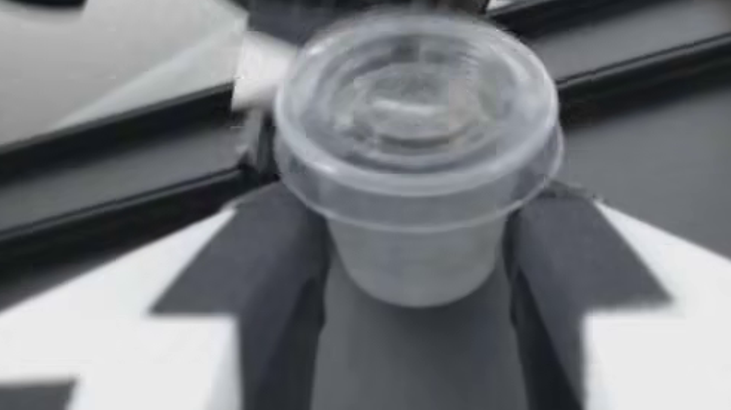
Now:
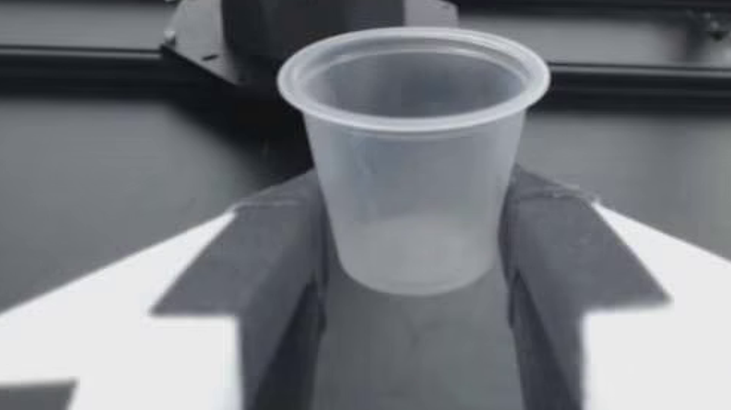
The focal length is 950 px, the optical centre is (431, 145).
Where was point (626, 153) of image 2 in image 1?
[702, 135]
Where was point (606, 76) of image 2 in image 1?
[664, 63]
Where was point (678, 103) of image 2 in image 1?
out of view
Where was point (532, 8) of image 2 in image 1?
[578, 16]
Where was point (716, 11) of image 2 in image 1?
out of view
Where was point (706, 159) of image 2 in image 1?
out of view
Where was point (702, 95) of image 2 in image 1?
out of view
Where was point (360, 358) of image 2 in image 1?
out of view
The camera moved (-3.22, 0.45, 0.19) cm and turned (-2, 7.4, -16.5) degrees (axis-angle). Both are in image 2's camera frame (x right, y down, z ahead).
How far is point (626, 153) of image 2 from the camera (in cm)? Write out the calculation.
Match in image 1: (702, 135)
Lens distortion: small
With the camera's turn undone = (702, 135) rotated by (2, -7.4, 16.5) degrees = (572, 161)
Disparity in x = 572 - 626 = -54 px
Pixels from centre = 572 - 431 = 141 px
Depth = (focal length * move right - pixels from centre * move ahead) / disparity = (950 * (-3.22) - 141 * 0.19) / (-54) = (-3059 - 26.79) / (-54) = -3085.79 / (-54) = 57.1 cm
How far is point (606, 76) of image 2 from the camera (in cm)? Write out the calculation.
Match in image 1: (664, 63)
Lens distortion: small
With the camera's turn undone = (664, 63) rotated by (2, -7.4, 16.5) degrees = (557, 83)
Disparity in x = 557 - 606 = -49 px
Pixels from centre = 557 - 431 = 126 px
Depth = (focal length * move right - pixels from centre * move ahead) / disparity = (950 * (-3.22) - 126 * 0.19) / (-49) = (-3059 - 23.94) / (-49) = -3082.94 / (-49) = 62.9 cm
